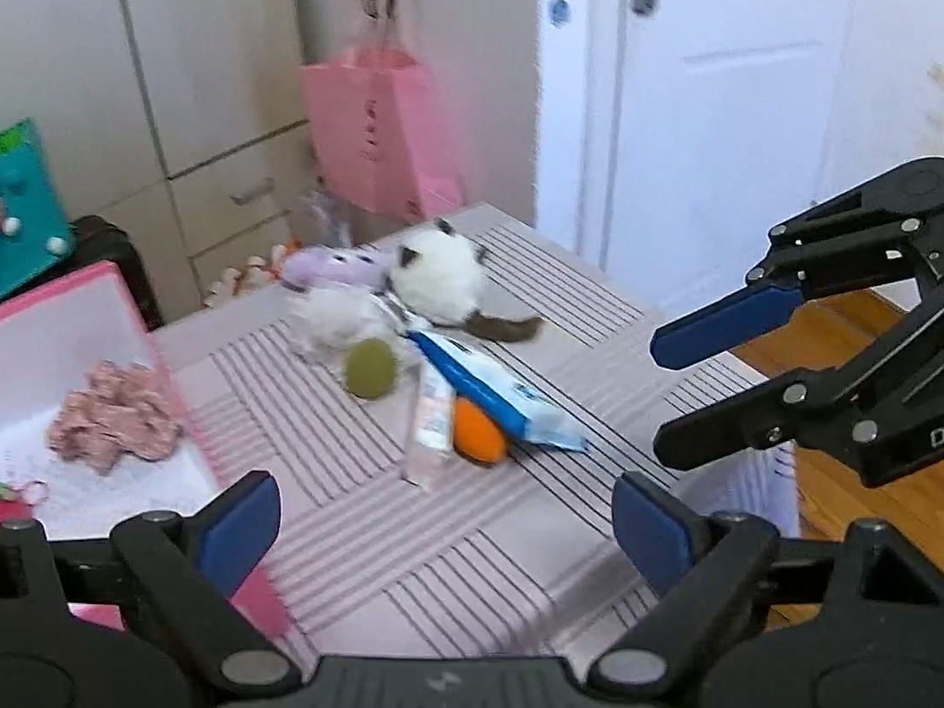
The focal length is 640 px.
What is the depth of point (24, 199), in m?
0.794
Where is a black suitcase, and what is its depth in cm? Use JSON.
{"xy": [103, 240], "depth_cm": 95.4}
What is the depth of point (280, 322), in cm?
55.6
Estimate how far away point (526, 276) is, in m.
0.599
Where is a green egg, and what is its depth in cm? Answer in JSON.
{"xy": [371, 364], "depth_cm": 46.5}
